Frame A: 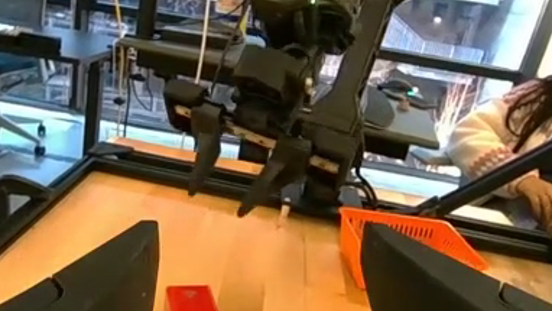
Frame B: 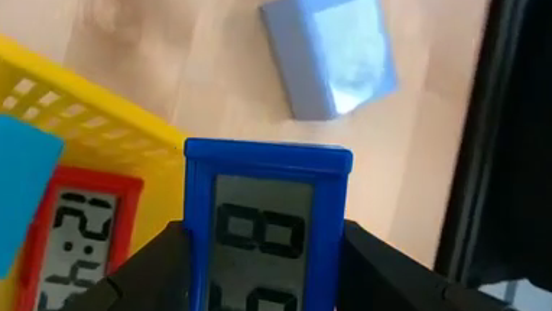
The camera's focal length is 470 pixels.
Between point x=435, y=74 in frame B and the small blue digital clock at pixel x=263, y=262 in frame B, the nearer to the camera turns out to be the small blue digital clock at pixel x=263, y=262 in frame B.
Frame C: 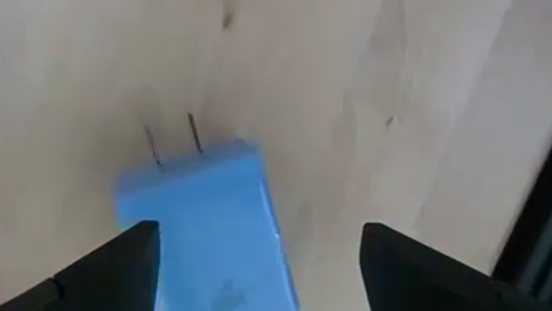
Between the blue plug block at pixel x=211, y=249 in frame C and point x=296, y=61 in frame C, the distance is 7.3 cm.
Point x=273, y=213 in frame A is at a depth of 73.4 cm.
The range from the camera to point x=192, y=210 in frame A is 67.9 cm.
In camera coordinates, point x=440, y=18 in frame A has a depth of 355.7 cm.
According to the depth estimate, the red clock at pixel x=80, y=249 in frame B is 15.1 cm from the camera.
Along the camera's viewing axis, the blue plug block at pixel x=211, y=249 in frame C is 14.3 cm out.
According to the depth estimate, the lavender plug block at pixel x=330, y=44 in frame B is 20.6 cm from the camera.
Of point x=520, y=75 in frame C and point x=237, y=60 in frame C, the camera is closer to point x=237, y=60 in frame C.
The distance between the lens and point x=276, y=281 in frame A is 55.7 cm.
